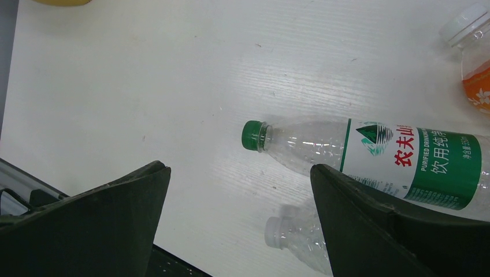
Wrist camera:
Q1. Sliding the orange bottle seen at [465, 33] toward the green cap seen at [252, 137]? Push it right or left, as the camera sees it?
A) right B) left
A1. B)

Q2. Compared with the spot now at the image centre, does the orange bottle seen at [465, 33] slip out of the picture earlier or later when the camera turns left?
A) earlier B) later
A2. A)

